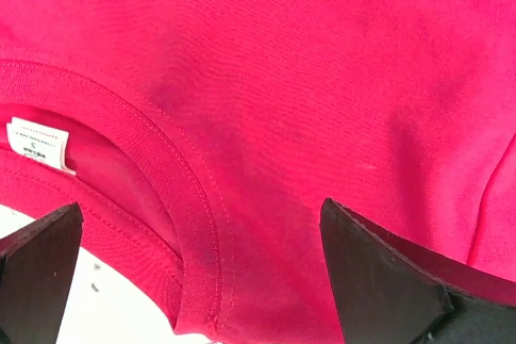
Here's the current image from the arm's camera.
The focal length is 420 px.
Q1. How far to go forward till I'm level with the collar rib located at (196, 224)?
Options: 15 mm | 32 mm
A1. 15 mm

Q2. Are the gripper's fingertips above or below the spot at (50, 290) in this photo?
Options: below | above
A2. above

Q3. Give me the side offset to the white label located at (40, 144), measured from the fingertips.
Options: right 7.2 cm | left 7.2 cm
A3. left 7.2 cm

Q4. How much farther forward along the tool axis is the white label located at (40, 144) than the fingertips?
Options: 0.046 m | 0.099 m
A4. 0.046 m

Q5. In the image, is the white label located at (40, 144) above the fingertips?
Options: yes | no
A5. yes

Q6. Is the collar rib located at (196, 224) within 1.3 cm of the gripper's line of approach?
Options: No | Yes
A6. No

